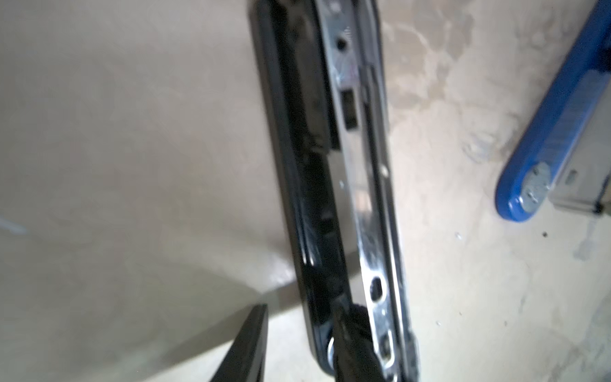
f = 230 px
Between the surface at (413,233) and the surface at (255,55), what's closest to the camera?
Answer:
surface at (255,55)
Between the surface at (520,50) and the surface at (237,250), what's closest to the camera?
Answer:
surface at (237,250)
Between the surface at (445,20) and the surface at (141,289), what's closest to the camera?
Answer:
surface at (141,289)
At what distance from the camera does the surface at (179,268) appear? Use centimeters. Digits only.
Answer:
8.2
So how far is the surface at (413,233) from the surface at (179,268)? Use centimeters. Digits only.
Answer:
11.0
